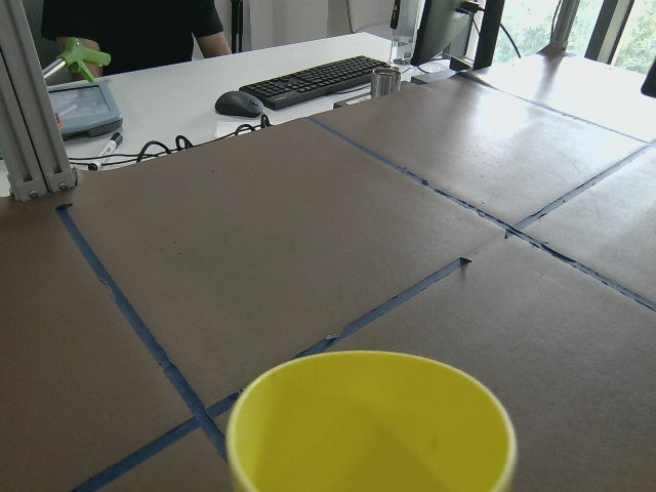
### Range to the point at (99, 93)? Use centimeters.
103.1

### Range to the point at (2, 399)? Use centimeters.
35.0

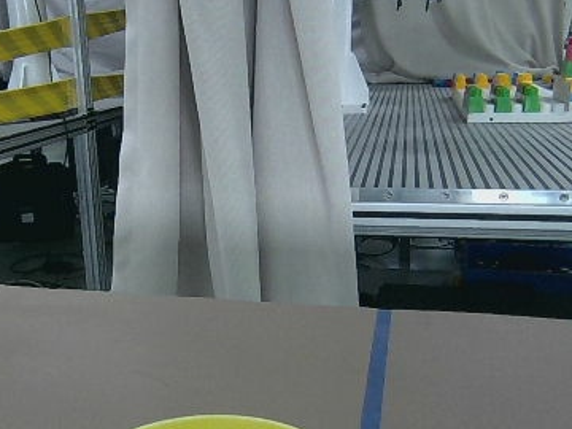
### Range to the point at (142, 153)? Use centimeters.
107.6

### Range to the point at (494, 126)? Use centimeters.
183.6

